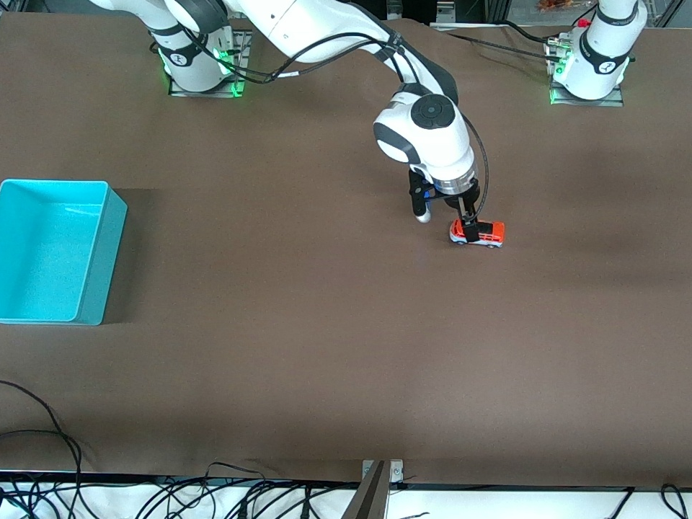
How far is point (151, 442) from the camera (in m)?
0.980
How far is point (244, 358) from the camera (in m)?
1.029
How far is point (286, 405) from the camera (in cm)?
100.1
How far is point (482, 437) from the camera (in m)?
0.981
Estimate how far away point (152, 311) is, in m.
1.065
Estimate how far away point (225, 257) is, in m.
1.107
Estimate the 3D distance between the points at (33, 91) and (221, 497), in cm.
116.0
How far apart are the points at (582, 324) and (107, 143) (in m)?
1.251
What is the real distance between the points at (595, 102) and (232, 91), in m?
0.963
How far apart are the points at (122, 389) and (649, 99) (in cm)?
146.9
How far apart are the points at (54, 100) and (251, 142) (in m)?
0.553
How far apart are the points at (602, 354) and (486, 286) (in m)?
0.292
